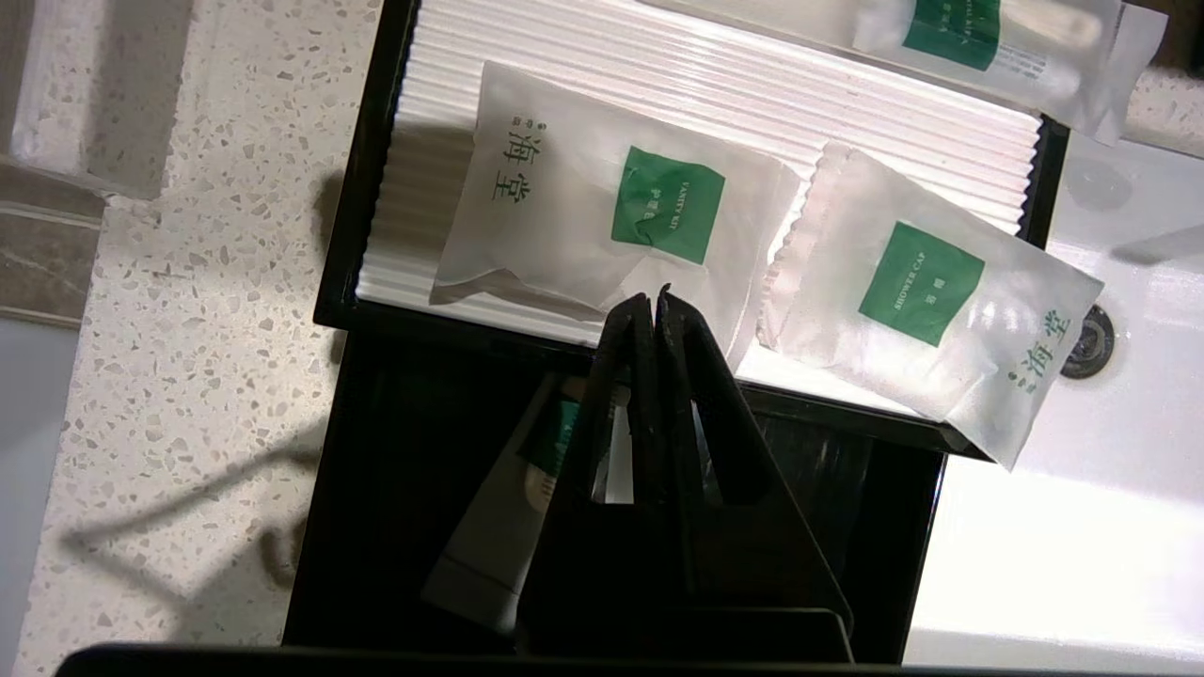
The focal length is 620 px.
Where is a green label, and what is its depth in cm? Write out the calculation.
Position in the image: (926, 275)
Opposite edges: (902, 332), (942, 241)
Size in the image = sqrt((942 - 902)^2 + (332 - 241)^2) = 99 px
Real size: about 3.0 cm
Depth = focal length * real size / size in the image = 620 * 3.0 / 99 = 18.8 cm
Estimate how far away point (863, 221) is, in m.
0.184
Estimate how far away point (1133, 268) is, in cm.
43.1
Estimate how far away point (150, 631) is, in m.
0.226
